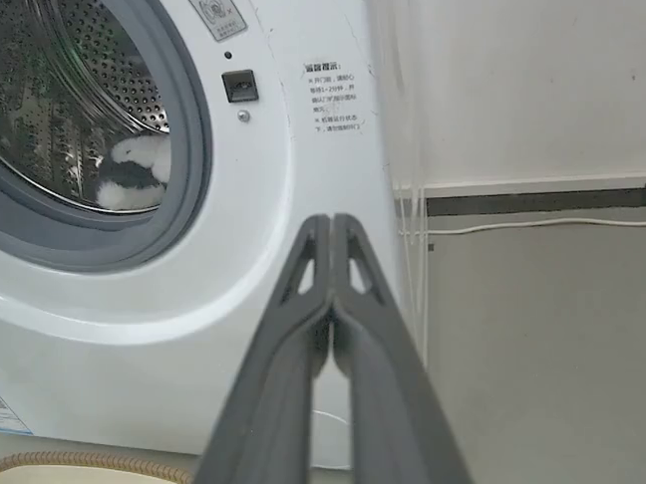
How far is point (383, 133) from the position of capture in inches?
12.39

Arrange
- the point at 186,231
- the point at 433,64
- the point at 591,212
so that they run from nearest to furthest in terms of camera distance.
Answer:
1. the point at 186,231
2. the point at 433,64
3. the point at 591,212

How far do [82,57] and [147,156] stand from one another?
13.7 cm

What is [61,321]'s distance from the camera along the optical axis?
53.0 centimetres

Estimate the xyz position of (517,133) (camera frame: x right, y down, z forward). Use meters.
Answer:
(0.341, -0.192, 0.841)

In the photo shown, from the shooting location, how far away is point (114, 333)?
516mm

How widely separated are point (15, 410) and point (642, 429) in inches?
30.87

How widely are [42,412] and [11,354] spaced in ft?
0.384

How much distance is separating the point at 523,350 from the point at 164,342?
488 millimetres

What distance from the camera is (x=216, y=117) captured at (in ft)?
1.146

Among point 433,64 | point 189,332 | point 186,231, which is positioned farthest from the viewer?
point 433,64

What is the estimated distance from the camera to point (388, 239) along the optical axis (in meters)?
0.362

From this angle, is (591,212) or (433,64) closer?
(433,64)

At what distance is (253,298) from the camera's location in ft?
1.377

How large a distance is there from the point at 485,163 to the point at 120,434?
0.726 meters

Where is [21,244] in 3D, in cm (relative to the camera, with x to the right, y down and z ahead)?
(-30.0, 0.2, 47.9)

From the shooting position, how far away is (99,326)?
1.714 ft

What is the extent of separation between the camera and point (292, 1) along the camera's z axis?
0.892 ft

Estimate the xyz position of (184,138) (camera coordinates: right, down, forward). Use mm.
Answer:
(-105, -79, 362)

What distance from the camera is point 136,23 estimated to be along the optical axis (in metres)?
0.312

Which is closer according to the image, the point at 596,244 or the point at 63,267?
the point at 63,267

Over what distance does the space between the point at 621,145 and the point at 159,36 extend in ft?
2.607
